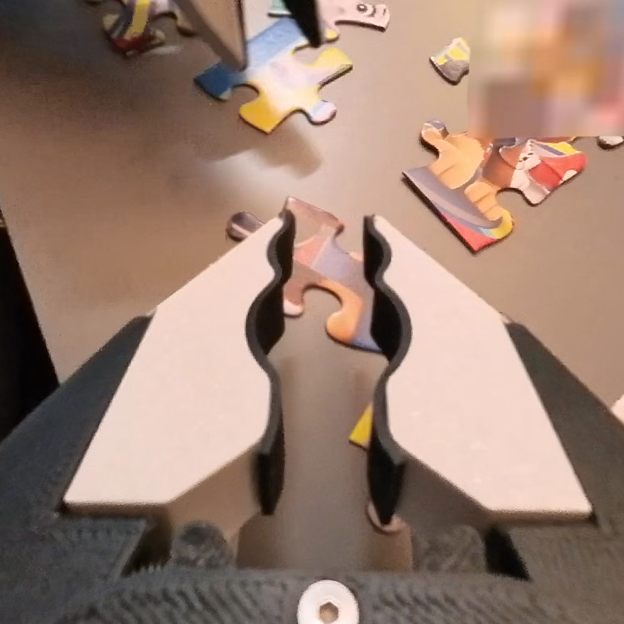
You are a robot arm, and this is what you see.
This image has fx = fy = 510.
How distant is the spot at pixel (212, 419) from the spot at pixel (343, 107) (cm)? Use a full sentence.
The spot at pixel (343, 107) and the spot at pixel (212, 419) are 17.9 centimetres apart.

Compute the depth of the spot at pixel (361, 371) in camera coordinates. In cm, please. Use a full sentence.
From the viewpoint of this photo, the spot at pixel (361, 371) is 17.6 centimetres away.

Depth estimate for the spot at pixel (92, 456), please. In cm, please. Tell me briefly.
The spot at pixel (92, 456) sits 7.3 centimetres from the camera.

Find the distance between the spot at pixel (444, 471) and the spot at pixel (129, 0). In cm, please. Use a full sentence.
The vector from the spot at pixel (444, 471) to the spot at pixel (129, 0) has a length of 25.2 centimetres.

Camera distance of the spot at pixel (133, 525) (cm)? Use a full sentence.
The camera sees the spot at pixel (133, 525) at a depth of 6.5 centimetres.

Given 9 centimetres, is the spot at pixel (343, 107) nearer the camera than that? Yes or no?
no

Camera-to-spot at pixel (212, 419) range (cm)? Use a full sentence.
The range from the camera to the spot at pixel (212, 419) is 7.7 centimetres.

